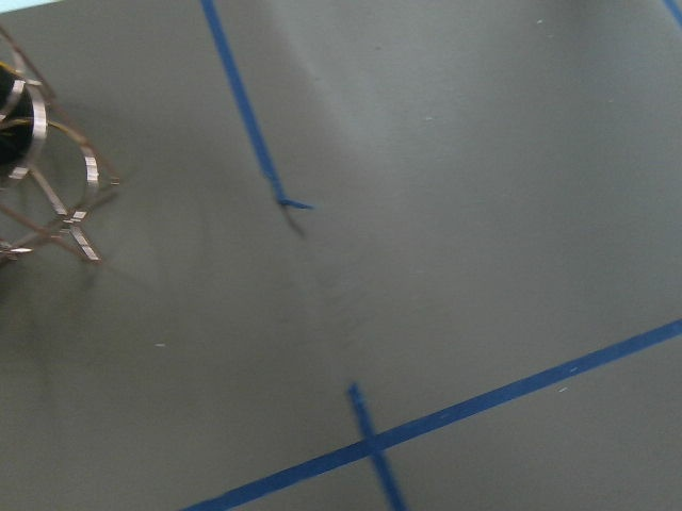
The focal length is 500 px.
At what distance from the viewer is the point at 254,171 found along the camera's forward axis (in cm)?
36.6

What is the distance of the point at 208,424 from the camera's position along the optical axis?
311mm

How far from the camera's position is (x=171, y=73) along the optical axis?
1.273 ft

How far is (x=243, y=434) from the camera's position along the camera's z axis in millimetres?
310

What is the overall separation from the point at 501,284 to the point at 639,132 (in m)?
0.182

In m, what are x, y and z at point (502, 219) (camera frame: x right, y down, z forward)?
(0.119, -0.029, 0.367)

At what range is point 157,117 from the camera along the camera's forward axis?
1.231ft

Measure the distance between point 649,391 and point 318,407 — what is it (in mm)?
225

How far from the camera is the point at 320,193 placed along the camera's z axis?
1.196ft

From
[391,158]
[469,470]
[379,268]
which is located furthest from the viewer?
[391,158]

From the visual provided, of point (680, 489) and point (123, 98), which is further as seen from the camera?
point (123, 98)

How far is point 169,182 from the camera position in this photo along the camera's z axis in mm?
360

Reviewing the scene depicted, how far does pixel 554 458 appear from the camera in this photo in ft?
1.042

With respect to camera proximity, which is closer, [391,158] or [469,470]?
[469,470]

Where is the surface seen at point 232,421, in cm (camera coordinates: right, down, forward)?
(-6.8, 10.2, 31.2)

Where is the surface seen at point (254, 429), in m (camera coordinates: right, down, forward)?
(-0.055, 0.108, 0.311)

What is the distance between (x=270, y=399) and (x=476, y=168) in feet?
0.744

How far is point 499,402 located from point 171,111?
0.317 m

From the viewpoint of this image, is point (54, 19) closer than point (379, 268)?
No

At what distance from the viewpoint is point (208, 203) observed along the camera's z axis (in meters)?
0.356

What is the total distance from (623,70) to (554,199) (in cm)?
14.5

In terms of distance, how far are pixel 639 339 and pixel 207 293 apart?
30.2 centimetres

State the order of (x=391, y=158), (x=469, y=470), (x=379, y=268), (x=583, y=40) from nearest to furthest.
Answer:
1. (x=469, y=470)
2. (x=379, y=268)
3. (x=391, y=158)
4. (x=583, y=40)
